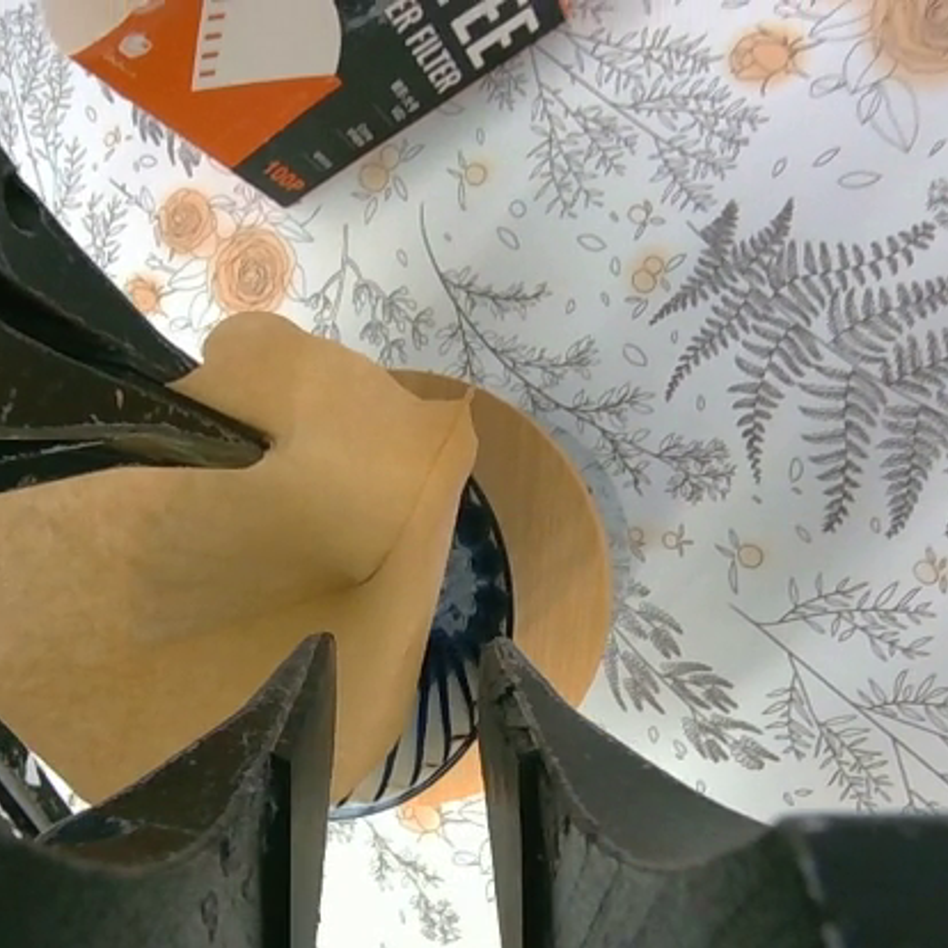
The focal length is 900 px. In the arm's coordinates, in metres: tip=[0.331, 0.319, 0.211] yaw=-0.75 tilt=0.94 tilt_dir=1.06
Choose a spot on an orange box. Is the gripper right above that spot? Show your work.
Orange box: pixel (287, 90)
Going straight down, the gripper lands at: (515, 624)
Offset right in the image ≈ -0.085 m
Offset up in the image ≈ 0.179 m
Image right, in the arm's axes = (cos(yaw), sin(yaw)) = (cos(-0.75), sin(-0.75)) = (0.732, -0.682)
Image up, in the arm's axes = (-sin(yaw), cos(yaw)) = (0.682, 0.732)
Move = offset right × image right + offset up × image up = -0.085 × (0.732, -0.682) + 0.179 × (0.682, 0.732) = (0.060, 0.189) m
Target = tip + move = (0.331, 0.319) + (0.060, 0.189) = (0.391, 0.508) m
Length of the move = √(0.060² + 0.189²) = 0.198 m
Lined up (within 0.02 m)? 0.198 ≥ 0.02, so no
